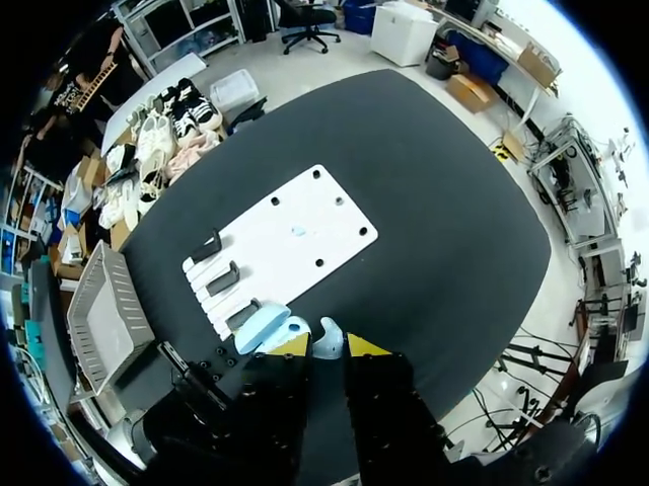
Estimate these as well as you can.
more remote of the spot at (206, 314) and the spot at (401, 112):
the spot at (401, 112)
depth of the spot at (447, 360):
297 mm
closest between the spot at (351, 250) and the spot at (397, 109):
the spot at (351, 250)
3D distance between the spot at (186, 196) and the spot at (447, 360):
574 mm
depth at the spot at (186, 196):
343 mm
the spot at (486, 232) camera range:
336 mm
